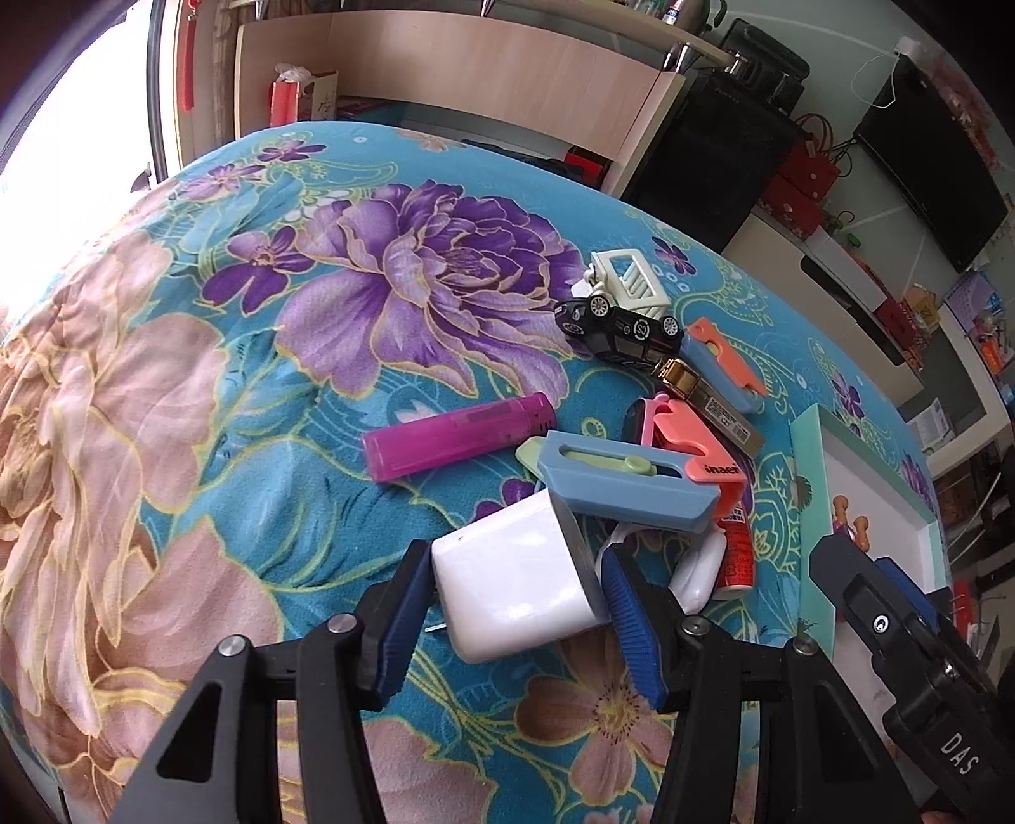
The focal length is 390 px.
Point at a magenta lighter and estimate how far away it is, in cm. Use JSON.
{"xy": [460, 435], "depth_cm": 15.1}
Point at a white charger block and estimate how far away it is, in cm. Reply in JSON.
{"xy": [514, 587], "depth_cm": 9.7}
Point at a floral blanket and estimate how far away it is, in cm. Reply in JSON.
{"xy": [254, 381], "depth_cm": 14.1}
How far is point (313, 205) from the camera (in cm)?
20.6
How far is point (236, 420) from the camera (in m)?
0.131
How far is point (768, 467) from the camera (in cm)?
21.7
